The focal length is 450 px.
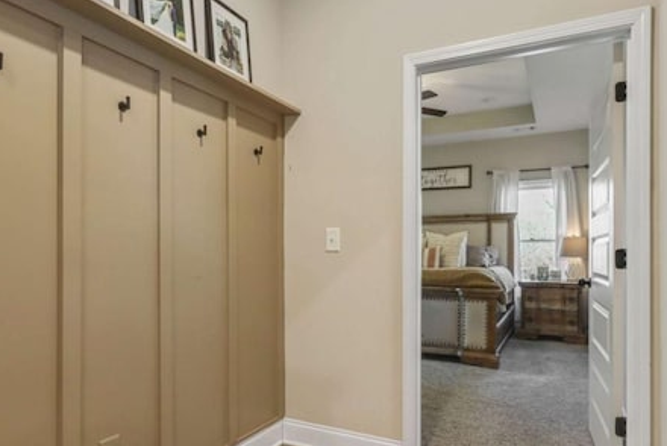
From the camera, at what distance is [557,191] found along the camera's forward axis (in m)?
5.86

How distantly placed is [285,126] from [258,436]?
64.4 inches

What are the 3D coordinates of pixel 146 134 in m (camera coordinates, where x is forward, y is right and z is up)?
(1.68, -0.70, 0.32)

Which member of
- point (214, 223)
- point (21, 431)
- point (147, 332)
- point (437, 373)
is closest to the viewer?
point (21, 431)

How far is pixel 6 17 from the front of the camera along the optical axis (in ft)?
4.19

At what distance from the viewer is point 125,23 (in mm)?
1509

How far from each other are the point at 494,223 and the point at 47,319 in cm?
565

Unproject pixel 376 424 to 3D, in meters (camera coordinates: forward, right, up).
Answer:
(2.15, 0.21, -1.00)

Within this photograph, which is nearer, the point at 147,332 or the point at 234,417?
the point at 147,332

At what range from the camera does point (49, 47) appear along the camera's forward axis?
1.38m

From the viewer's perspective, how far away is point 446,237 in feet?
19.0

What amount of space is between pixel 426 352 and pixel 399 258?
7.81 feet

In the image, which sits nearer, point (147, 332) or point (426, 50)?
point (147, 332)

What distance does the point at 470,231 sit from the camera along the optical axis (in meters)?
6.19

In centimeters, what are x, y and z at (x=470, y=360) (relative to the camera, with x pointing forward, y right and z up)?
(397, 123, -124)

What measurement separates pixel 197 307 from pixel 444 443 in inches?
59.9

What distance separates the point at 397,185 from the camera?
2.18 m

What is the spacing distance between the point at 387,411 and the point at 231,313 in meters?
0.90

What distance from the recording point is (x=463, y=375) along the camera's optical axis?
3651mm

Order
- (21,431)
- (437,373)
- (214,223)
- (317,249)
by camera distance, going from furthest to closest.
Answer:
1. (437,373)
2. (317,249)
3. (214,223)
4. (21,431)

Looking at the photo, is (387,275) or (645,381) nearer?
(645,381)

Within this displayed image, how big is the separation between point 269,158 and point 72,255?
3.97 feet

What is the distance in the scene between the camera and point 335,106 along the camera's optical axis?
2.37m
